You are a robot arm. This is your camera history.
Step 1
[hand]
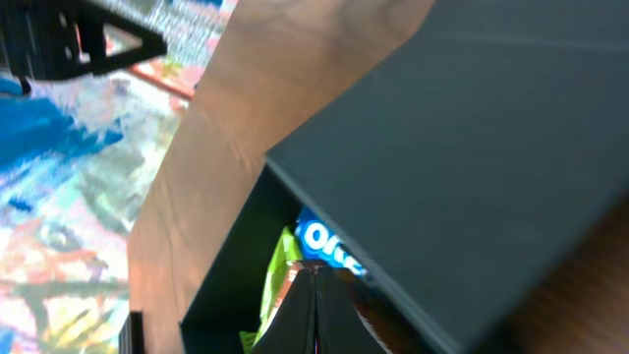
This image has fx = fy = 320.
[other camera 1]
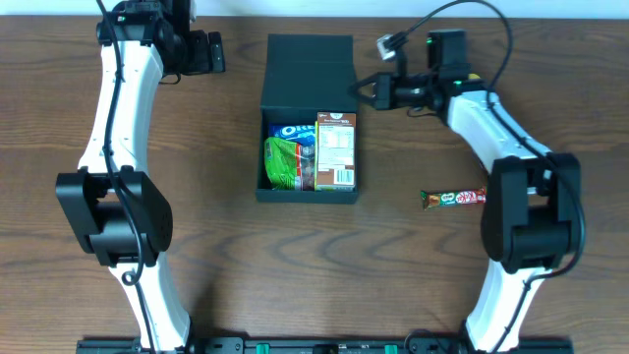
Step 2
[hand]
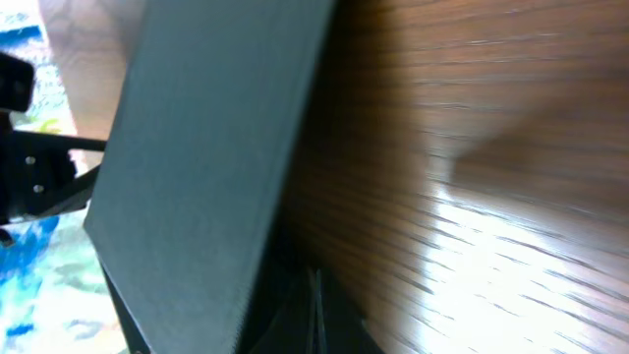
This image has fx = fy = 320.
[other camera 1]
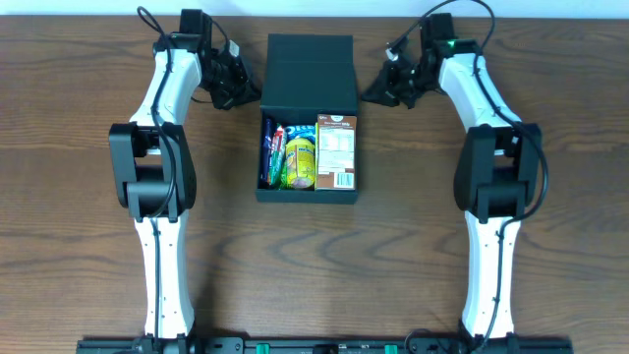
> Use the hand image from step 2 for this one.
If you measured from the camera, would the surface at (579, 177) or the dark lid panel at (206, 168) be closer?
the surface at (579, 177)
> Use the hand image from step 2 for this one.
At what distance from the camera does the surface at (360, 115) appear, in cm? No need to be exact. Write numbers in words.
twelve centimetres
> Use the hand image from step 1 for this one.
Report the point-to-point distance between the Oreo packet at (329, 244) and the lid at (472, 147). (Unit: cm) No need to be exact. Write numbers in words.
twelve centimetres
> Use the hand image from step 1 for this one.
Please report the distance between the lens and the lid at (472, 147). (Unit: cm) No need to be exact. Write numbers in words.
seventeen centimetres
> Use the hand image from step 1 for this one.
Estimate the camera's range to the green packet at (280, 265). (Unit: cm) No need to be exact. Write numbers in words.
twenty-seven centimetres
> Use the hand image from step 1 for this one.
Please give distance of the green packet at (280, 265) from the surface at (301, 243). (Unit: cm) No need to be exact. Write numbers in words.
three centimetres
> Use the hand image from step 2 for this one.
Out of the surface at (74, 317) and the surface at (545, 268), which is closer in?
the surface at (545, 268)
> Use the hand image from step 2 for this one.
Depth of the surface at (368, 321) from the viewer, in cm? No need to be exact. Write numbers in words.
fifteen centimetres
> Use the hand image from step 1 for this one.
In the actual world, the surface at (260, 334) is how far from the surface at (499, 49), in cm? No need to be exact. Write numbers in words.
twenty-nine centimetres
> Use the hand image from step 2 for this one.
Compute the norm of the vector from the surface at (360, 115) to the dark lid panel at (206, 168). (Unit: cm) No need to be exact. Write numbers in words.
six centimetres
